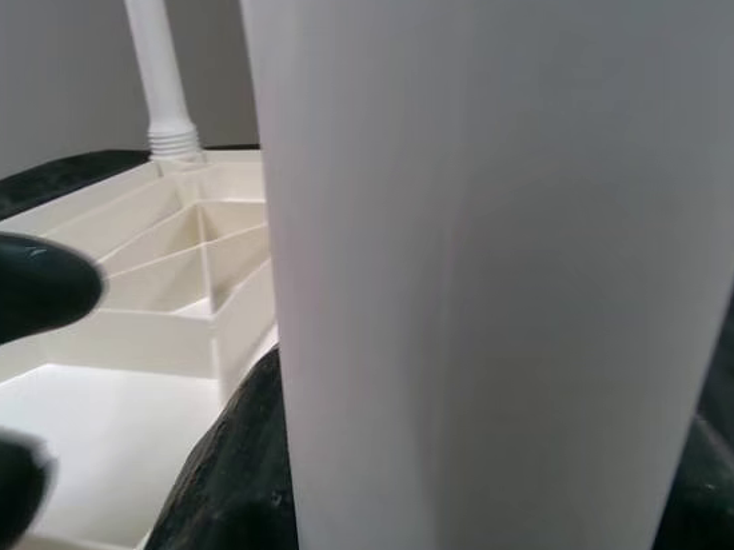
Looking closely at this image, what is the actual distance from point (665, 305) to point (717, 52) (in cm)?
2.2

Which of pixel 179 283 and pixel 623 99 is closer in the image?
pixel 623 99

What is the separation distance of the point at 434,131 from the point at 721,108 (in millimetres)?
24

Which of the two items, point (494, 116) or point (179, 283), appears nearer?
point (494, 116)

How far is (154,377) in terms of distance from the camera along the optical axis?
268 millimetres

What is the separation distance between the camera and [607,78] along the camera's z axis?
0.042 m

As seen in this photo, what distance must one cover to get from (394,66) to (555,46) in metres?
0.013

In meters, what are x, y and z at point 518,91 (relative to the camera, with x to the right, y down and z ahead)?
(0.012, -0.015, 0.042)

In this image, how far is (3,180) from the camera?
2.055 ft

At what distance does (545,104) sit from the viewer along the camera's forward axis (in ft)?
0.141

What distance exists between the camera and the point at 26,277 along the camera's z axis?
0.121m

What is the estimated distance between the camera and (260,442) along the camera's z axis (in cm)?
6.3

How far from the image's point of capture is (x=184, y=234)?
40.5 centimetres

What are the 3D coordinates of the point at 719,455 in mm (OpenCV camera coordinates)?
(41, 21, 60)

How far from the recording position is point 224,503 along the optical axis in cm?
5.7

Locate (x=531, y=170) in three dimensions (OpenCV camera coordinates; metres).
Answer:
(0.014, -0.009, 0.045)

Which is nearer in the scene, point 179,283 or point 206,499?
point 206,499

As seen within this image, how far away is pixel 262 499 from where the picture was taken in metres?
0.057

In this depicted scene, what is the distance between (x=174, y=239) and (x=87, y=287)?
0.280m
